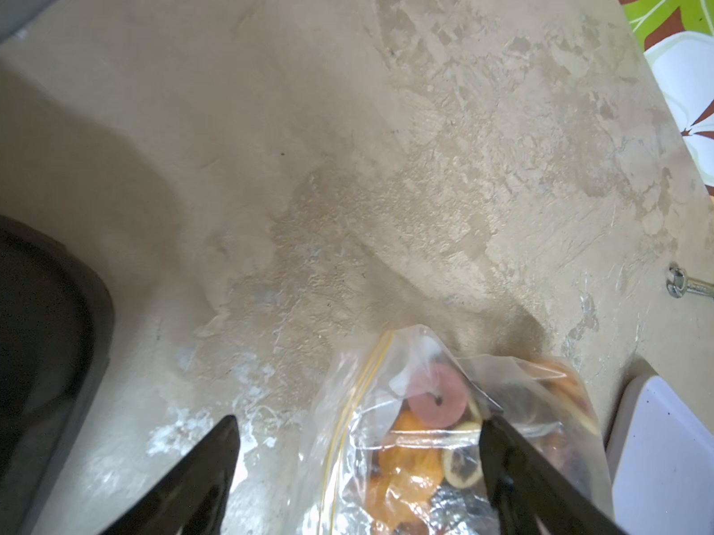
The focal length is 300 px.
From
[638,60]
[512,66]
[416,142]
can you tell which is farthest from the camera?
[638,60]

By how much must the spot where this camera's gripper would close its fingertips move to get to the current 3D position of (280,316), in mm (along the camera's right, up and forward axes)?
(-39, 27, 50)

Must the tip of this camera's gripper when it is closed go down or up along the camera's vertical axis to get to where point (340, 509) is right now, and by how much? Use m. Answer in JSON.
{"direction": "down", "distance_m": 0.053}

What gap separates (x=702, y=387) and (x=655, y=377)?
0.490 ft

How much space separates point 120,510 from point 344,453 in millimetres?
90

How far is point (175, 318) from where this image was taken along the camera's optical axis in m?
0.128

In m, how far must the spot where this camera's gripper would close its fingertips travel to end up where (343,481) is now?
0.058

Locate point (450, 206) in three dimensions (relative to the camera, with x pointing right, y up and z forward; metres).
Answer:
(0.059, 0.036, 0.188)

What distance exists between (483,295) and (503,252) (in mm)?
33

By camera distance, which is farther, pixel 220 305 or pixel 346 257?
pixel 346 257

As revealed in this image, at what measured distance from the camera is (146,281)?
0.405ft

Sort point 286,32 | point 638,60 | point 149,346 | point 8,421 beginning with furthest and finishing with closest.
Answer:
point 638,60 → point 286,32 → point 149,346 → point 8,421

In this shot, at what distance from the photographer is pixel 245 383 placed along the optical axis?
0.457ft

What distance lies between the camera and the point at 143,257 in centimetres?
12.3

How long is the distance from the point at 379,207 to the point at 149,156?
0.107 metres

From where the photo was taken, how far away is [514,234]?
0.694ft

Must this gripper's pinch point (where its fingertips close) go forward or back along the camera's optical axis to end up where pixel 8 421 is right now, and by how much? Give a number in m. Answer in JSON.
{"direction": "back", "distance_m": 0.031}

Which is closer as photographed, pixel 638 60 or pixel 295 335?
pixel 295 335

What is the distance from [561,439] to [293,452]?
13.6 centimetres

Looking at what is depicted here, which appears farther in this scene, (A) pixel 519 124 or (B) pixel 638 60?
(B) pixel 638 60

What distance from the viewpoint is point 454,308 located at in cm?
18.9

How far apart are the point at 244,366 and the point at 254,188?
0.252 feet

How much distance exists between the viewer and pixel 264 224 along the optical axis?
0.142 metres

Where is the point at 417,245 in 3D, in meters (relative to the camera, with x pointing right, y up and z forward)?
(0.036, 0.012, 0.178)

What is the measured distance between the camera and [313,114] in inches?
5.95

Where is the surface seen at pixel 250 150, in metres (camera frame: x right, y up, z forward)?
(-0.049, 0.051, 0.139)

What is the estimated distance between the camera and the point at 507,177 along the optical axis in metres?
0.209
